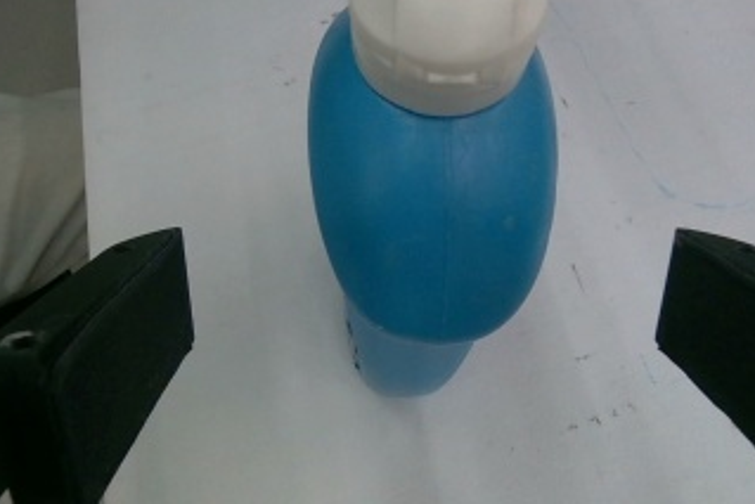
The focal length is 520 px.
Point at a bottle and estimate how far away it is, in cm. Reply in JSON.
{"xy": [434, 136], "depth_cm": 9.0}
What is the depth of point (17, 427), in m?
0.059
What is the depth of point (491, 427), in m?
0.232
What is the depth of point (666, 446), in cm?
22.8
